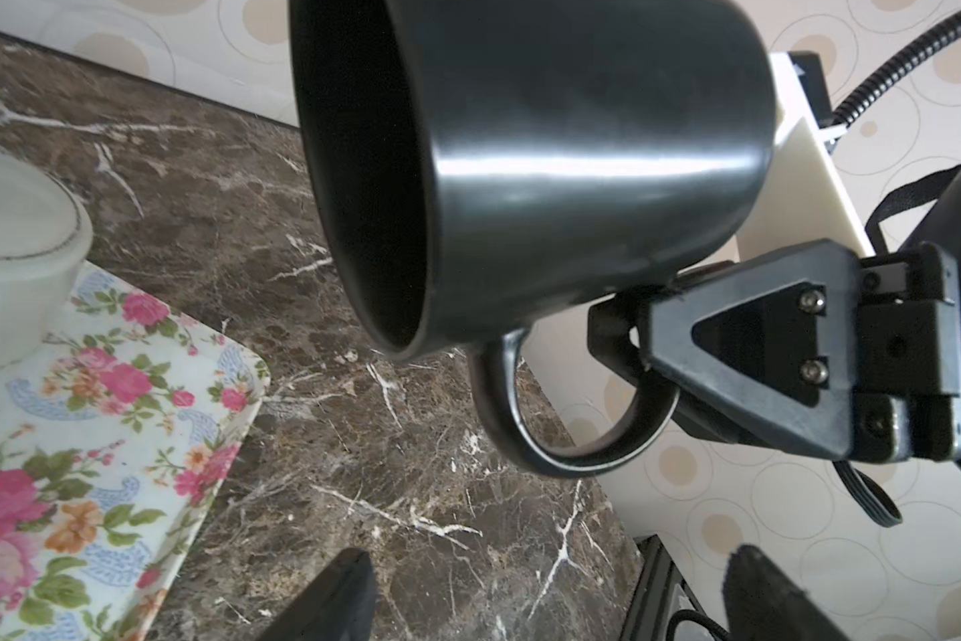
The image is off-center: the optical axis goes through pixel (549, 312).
Query: With axes x right, y up, z backward, give the vector in cm that goes from the camera to the black mug.
Result: (-0.2, 3.5, -7.4)
